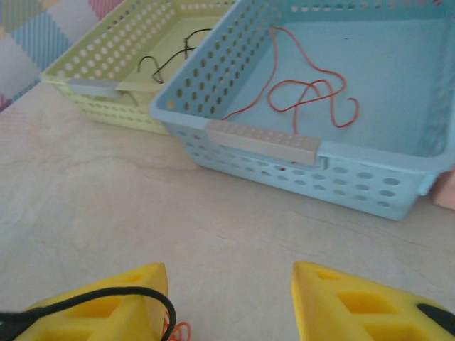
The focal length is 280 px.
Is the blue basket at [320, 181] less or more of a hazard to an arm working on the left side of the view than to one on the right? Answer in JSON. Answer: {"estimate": "less"}
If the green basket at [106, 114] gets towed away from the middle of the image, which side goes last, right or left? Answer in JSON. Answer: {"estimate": "right"}
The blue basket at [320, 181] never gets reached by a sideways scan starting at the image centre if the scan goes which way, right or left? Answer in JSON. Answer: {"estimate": "left"}
